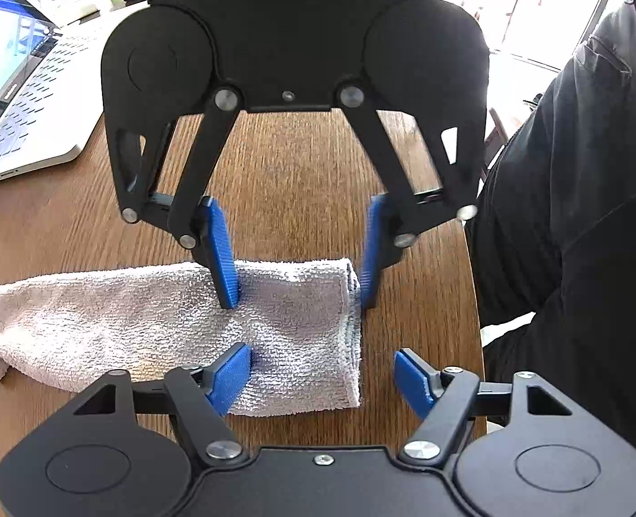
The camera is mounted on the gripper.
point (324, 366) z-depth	14.2 cm
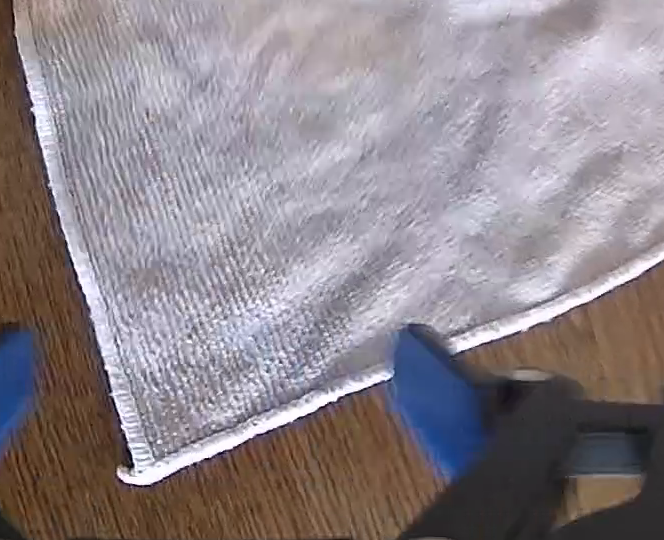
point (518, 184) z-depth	20.2 cm
